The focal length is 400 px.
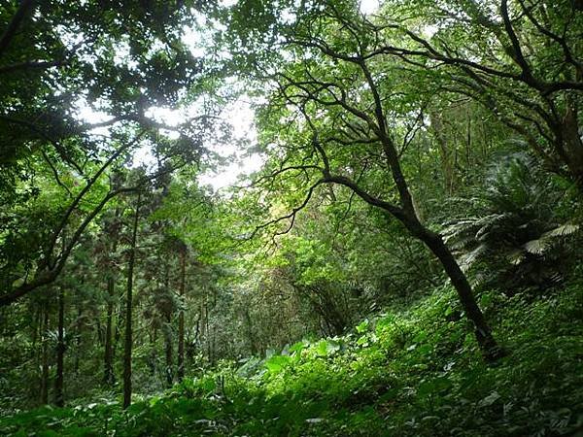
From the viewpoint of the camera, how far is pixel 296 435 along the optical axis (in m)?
3.99

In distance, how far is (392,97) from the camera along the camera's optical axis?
711 cm

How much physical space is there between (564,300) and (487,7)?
191 inches

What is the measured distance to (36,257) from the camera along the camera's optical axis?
6.77 meters

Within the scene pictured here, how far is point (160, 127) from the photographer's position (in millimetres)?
7141

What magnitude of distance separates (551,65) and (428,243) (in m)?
3.19

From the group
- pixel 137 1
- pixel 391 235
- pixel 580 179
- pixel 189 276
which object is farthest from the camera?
pixel 189 276

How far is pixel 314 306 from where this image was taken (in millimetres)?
16219

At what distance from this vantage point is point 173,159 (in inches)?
312

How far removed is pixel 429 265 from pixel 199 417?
932 cm

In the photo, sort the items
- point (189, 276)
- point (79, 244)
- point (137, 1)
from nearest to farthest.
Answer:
point (137, 1) < point (79, 244) < point (189, 276)

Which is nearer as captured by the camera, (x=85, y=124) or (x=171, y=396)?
(x=85, y=124)

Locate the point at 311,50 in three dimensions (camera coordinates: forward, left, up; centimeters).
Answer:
(655, -33, 277)

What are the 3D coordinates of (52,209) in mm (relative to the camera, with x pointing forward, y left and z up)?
(9633, 5765, 223)

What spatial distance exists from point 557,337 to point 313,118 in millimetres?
5493

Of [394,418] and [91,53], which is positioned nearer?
[394,418]

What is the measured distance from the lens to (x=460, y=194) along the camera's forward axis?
12.3 metres

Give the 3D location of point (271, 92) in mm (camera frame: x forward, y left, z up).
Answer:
(7109, 355, 2244)

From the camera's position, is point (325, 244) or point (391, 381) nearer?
point (391, 381)

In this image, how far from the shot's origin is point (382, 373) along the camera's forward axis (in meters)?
6.58

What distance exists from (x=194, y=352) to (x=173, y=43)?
19265 mm

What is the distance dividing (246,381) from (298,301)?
707 cm

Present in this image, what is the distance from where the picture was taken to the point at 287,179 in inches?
295
